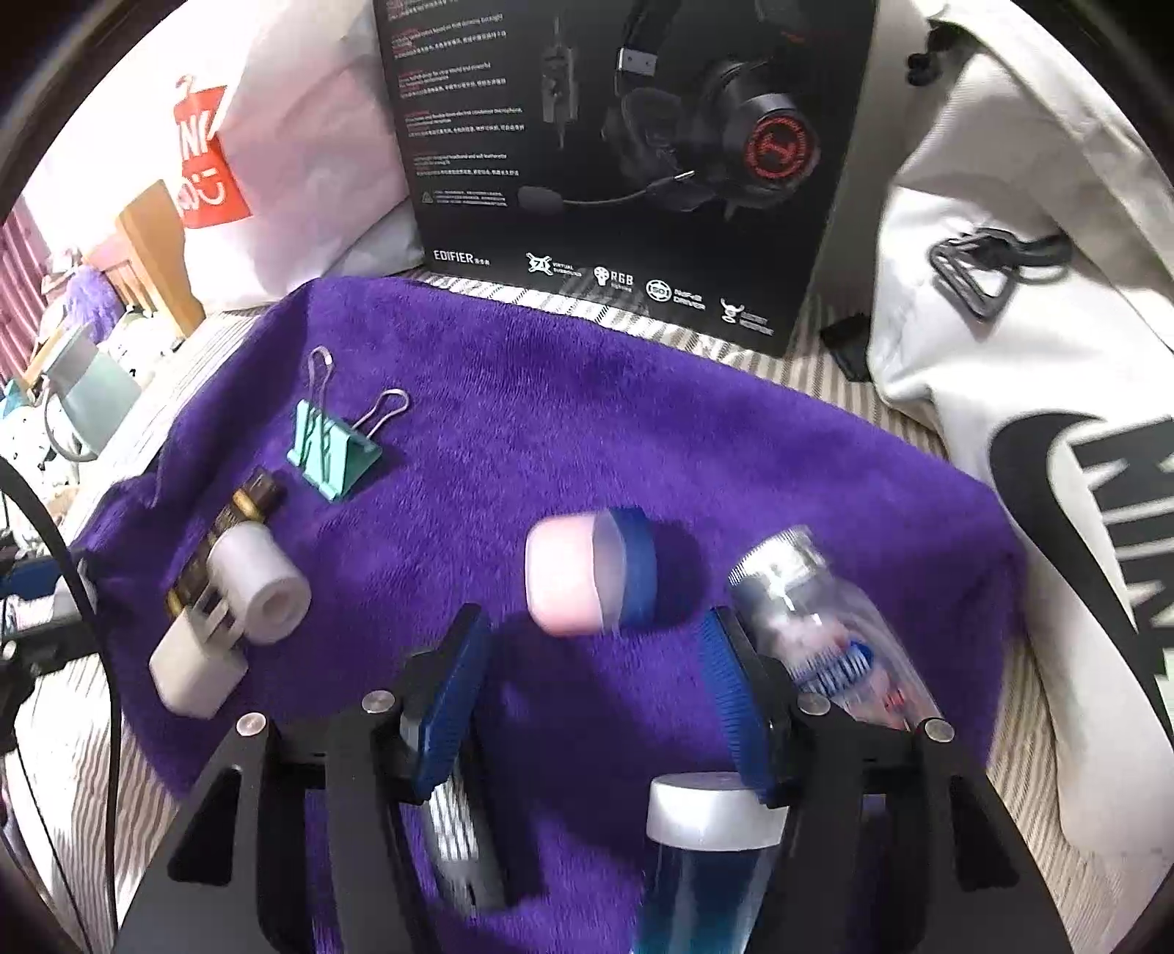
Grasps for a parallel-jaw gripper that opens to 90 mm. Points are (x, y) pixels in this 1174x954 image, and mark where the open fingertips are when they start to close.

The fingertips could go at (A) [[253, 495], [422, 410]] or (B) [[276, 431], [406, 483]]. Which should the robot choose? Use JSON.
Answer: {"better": "B", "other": "slips"}

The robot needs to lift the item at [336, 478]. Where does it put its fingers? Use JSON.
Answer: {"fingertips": [[285, 422], [397, 487]]}

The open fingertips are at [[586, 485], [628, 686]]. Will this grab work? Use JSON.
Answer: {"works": true}

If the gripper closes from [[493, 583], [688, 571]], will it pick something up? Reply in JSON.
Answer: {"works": true}

